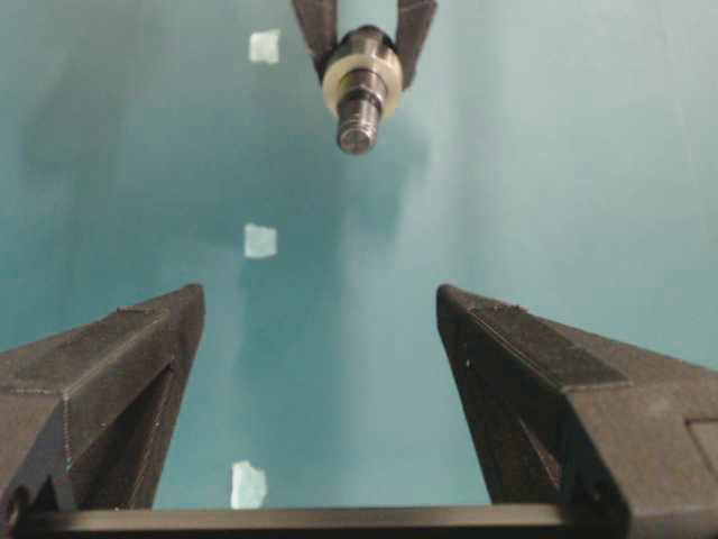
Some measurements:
Q: Along the viewing direction, how far away is the point at (126, 412) in inches?
A: 5.1 inches.
Q: In this picture, how far from the camera is the point at (450, 344) in inches?
A: 6.2 inches.
Q: Which would the camera see as farther away: the point at (227, 418) or the point at (81, 474)?
A: The point at (227, 418).
Q: Could you check which is nearer to the camera, the point at (20, 381) or the point at (582, 185)?
A: The point at (20, 381).
Q: i need the depth for the point at (90, 309)
(in inches)
A: 10.8 inches.
